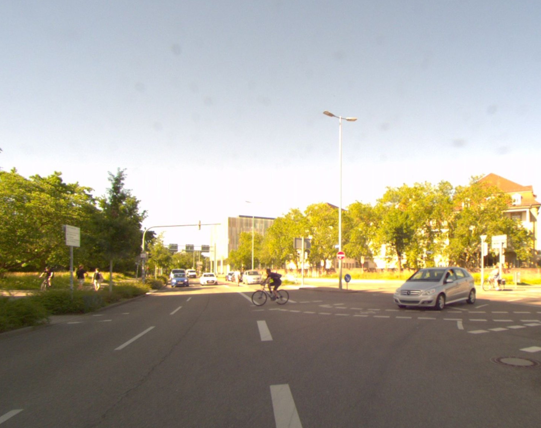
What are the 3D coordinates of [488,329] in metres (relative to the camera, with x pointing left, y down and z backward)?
(-5.79, 3.01, -7.91)

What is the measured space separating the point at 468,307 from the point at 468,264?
178 ft

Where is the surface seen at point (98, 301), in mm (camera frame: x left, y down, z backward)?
(6965, 3705, -14835)

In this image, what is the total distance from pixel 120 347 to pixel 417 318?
855cm

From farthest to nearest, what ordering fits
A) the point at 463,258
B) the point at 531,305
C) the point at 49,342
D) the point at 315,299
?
1. the point at 463,258
2. the point at 315,299
3. the point at 531,305
4. the point at 49,342

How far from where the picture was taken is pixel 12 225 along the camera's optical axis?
23.8 meters

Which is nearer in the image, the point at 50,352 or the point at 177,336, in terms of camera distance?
the point at 50,352

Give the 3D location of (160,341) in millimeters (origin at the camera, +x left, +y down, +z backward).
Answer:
(2627, 3114, -8332)

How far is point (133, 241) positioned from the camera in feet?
64.9

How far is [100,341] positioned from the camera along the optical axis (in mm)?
8726

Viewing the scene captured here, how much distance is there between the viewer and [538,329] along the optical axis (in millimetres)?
7676

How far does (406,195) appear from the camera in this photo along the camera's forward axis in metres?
62.0

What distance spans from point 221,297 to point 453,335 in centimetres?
1623

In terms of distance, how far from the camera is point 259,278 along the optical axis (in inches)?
1503

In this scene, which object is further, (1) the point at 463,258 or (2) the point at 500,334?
(1) the point at 463,258

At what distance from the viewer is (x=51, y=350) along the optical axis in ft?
25.8

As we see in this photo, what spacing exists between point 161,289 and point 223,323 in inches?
877

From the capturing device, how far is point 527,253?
5166 centimetres

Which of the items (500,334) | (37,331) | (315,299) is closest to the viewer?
(500,334)

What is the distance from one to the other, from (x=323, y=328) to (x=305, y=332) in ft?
2.36

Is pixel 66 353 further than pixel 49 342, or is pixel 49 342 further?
pixel 49 342

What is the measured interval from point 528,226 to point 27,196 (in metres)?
74.3

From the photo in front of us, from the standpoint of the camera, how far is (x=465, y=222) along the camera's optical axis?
55.3 m
